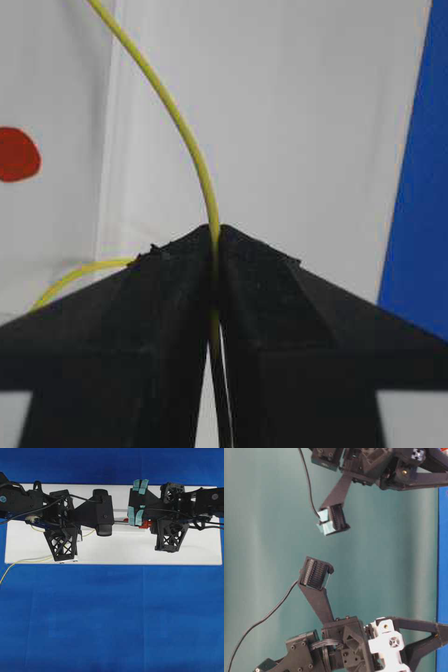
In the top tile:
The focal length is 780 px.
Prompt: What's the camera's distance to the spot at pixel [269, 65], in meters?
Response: 0.23 meters

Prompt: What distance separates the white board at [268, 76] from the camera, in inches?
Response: 9 inches

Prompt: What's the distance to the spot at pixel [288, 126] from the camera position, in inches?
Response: 9 inches

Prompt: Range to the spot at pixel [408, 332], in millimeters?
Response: 85 millimeters

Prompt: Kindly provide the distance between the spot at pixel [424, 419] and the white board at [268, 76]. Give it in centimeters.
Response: 18 centimeters

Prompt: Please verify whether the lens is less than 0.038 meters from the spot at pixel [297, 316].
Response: no

